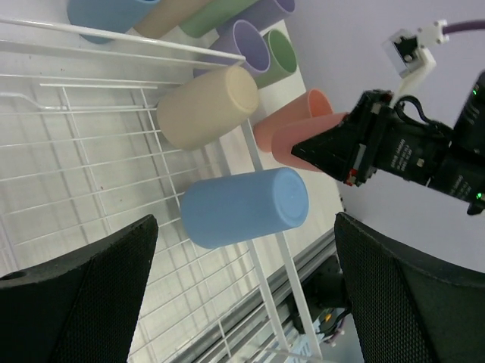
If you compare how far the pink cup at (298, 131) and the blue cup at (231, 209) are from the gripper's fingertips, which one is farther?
the pink cup
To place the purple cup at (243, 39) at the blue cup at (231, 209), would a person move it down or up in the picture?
down
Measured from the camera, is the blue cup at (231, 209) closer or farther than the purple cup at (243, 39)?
closer
